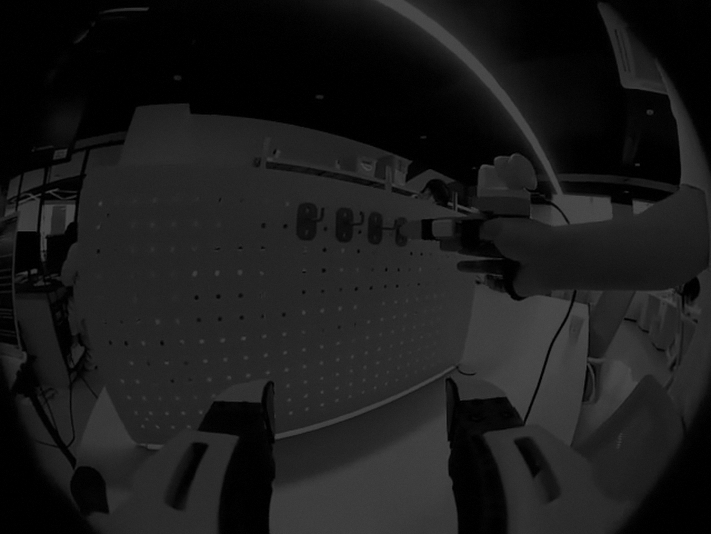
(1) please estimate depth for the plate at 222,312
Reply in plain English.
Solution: It's roughly 22.8 cm from the lens.
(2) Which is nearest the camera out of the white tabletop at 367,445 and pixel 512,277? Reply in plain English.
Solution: That would be pixel 512,277.
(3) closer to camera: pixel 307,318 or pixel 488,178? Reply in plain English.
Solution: The nearer one is pixel 488,178.
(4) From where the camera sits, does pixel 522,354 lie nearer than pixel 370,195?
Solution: nope
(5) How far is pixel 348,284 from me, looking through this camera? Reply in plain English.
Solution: About 31.6 cm from the camera.
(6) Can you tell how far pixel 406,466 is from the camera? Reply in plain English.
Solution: Its depth is about 24.1 cm.
